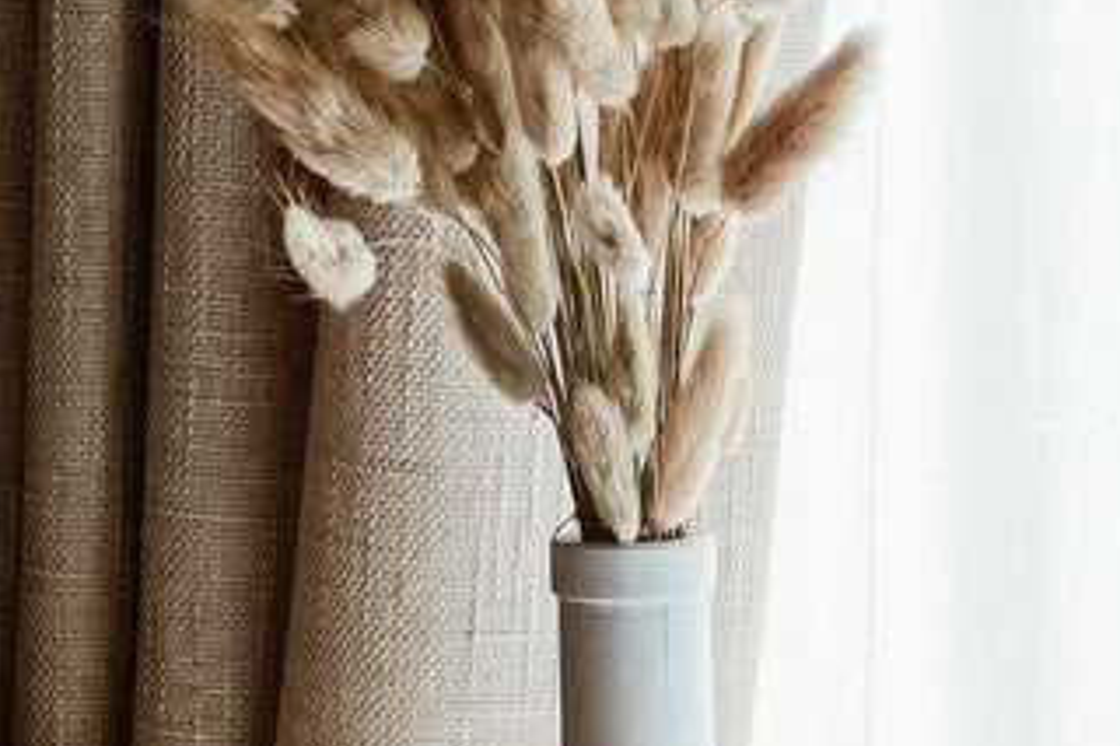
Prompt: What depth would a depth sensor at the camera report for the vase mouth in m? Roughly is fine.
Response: 0.78

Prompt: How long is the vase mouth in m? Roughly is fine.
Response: 0.03

